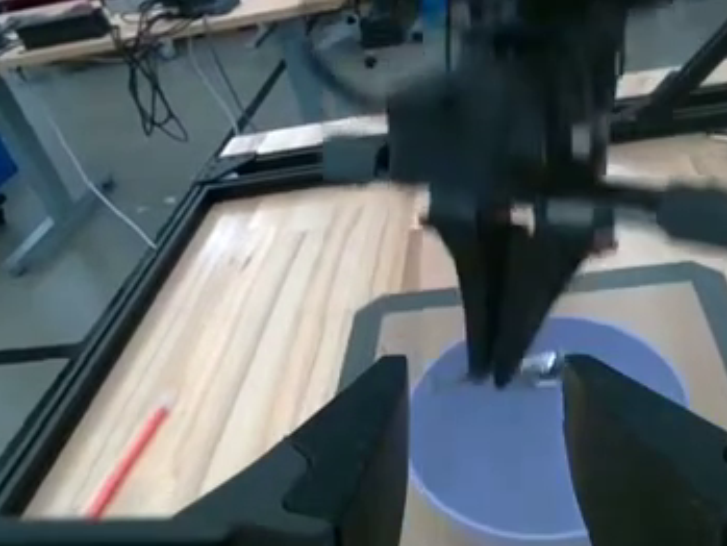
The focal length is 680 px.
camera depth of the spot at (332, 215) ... 73 centimetres
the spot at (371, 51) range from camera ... 355 centimetres
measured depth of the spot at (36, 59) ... 213 centimetres
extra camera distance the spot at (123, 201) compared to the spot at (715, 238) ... 290 centimetres
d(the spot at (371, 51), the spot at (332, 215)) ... 303 centimetres
